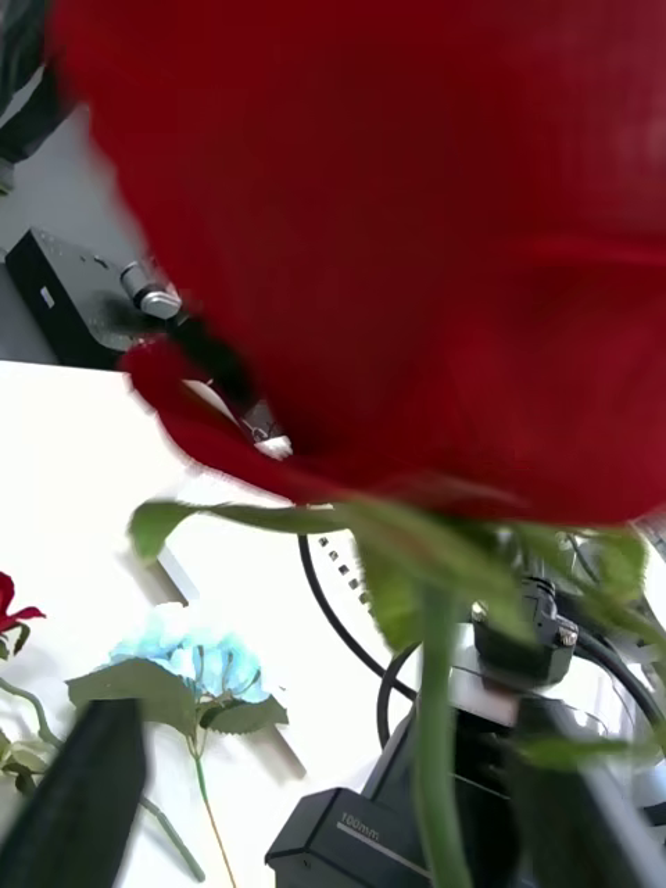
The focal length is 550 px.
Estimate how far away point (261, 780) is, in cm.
51.7
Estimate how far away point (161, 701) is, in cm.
43.3
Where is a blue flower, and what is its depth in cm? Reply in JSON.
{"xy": [176, 640], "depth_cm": 44.7}
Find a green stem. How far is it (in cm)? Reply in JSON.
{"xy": [45, 731], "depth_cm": 38.1}
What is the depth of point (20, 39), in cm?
213.9
